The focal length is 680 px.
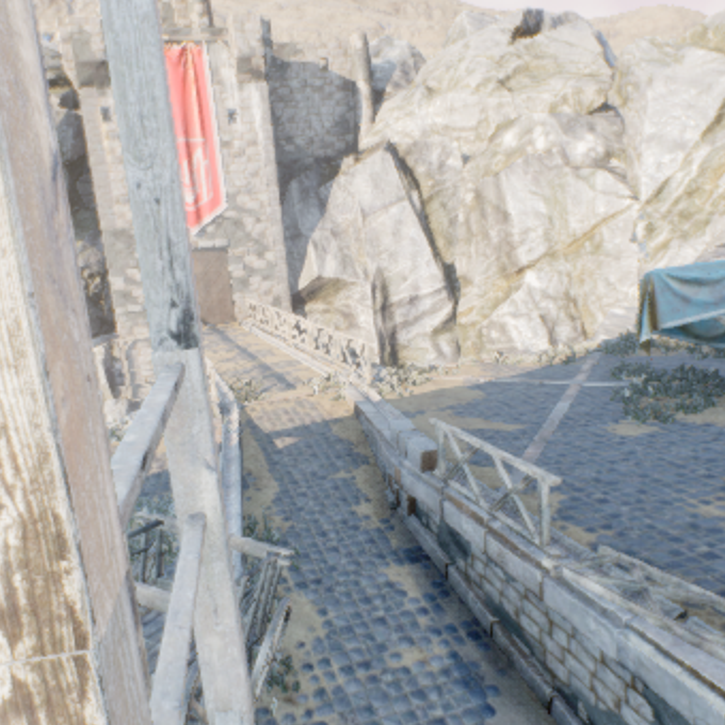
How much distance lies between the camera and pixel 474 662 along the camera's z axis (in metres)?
9.64

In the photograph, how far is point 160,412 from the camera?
8.36 ft

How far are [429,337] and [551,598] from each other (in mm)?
27565

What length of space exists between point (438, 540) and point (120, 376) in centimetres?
2717

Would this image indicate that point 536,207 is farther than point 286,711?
Yes

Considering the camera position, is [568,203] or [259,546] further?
[568,203]

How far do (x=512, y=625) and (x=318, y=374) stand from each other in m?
12.4

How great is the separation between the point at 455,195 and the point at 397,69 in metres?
9.25

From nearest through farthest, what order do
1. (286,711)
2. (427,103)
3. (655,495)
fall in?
(286,711)
(655,495)
(427,103)

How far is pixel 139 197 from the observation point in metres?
3.40

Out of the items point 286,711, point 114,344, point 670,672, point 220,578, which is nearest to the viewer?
point 220,578

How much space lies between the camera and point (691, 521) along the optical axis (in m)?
9.72

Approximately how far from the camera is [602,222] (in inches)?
1224

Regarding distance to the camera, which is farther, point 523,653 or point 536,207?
point 536,207

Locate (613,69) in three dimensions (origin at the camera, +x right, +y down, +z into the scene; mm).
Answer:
(12437, -14701, 35739)

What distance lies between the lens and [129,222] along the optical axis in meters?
33.1

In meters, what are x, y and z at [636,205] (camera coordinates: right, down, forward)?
(11.57, -6.66, 30.21)

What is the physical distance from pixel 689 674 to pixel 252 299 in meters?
31.4

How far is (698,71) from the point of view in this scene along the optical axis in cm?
3112

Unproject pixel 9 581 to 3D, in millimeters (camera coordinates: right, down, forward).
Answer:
(-488, 301, 899)

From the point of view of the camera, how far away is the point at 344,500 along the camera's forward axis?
13.7 meters

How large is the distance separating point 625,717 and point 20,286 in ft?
27.7

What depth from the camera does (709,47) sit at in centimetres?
3263
